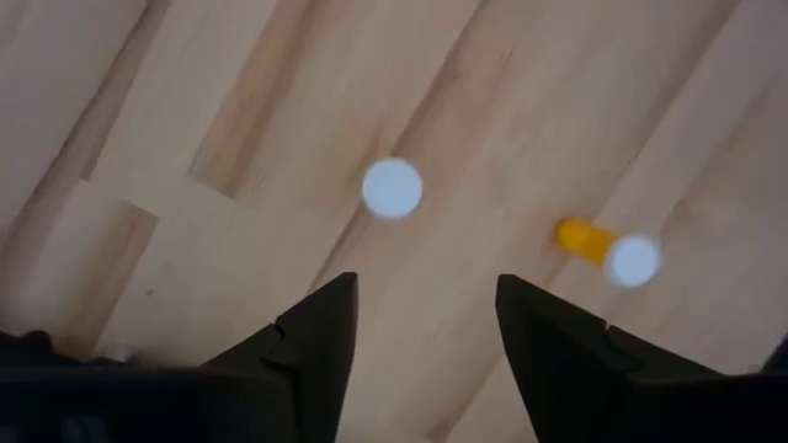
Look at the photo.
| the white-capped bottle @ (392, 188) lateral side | left |
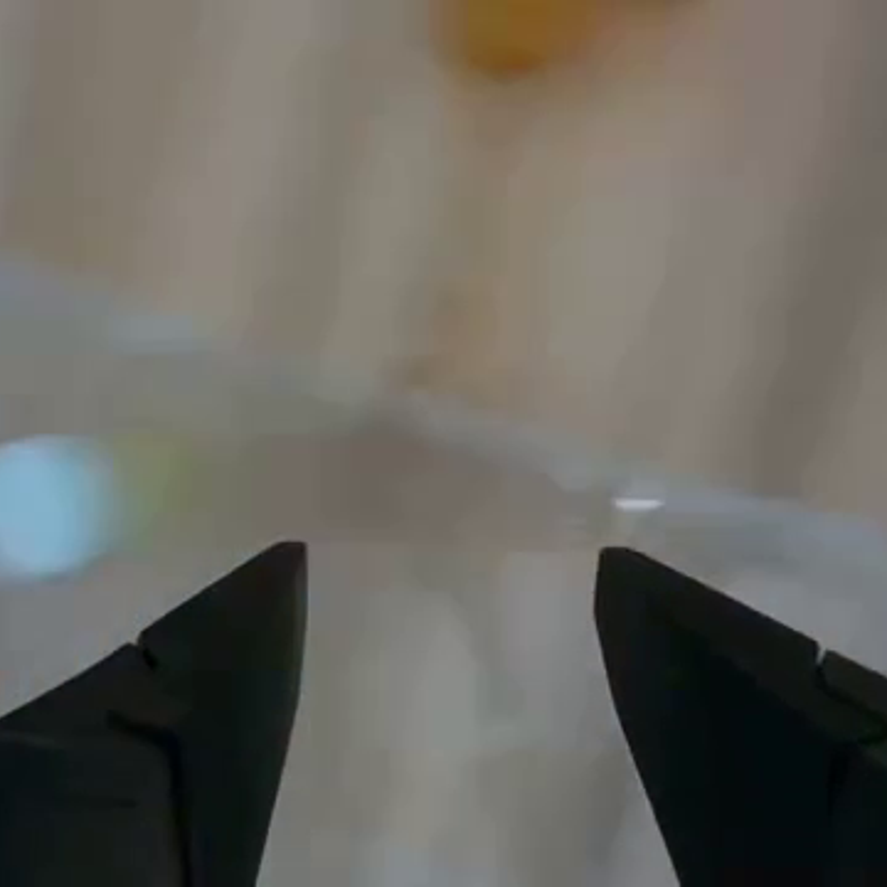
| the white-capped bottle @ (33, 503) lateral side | left |
